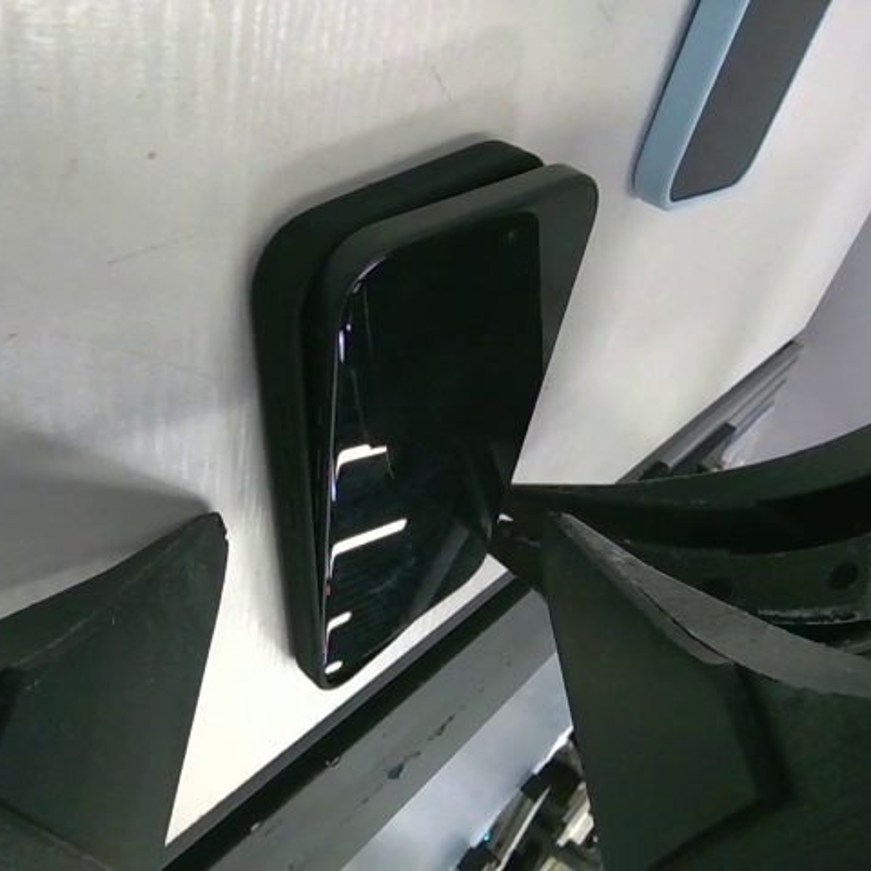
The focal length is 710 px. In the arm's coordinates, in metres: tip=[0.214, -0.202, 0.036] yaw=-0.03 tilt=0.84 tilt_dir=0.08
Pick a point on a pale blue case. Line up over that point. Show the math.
Pale blue case: pixel (719, 89)
Going straight down, the gripper lands at: (345, 504)
Offset right in the image: about 0.152 m
Offset up in the image: about 0.047 m
Image right, in the arm's axes = (cos(yaw), sin(yaw)) = (cos(-0.03), sin(-0.03)) = (1.000, -0.030)
Image up, in the arm's axes = (-sin(yaw), cos(yaw)) = (0.030, 1.000)
Move = offset right * image right + offset up * image up = 0.152 * (1.000, -0.030) + 0.047 * (0.030, 1.000) = (0.153, 0.042) m
New position = tip + move = (0.214, -0.202) + (0.153, 0.042) = (0.367, -0.160) m
Distance to move = sqrt(0.153^2 + 0.042^2) = 0.159 m
Lined up to begin with (within 0.02 m)? 0.159 >= 0.02, so no
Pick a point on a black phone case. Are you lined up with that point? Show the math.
Black phone case: pixel (278, 362)
Going straight down, the gripper lands at: (345, 504)
Offset right in the image: about -0.005 m
Offset up in the image: about 0.038 m
Image right, in the arm's axes = (cos(yaw), sin(yaw)) = (cos(-0.03), sin(-0.03)) = (1.000, -0.030)
Image up, in the arm's axes = (-sin(yaw), cos(yaw)) = (0.030, 1.000)
Move = offset right * image right + offset up * image up = -0.005 * (1.000, -0.030) + 0.038 * (0.030, 1.000) = (-0.004, 0.038) m
New position = tip + move = (0.214, -0.202) + (-0.004, 0.038) = (0.210, -0.164) m
Distance to move = sqrt((-0.004)^2 + 0.038^2) = 0.038 m
Lined up (within 0.02 m)? 0.038 >= 0.02, so no
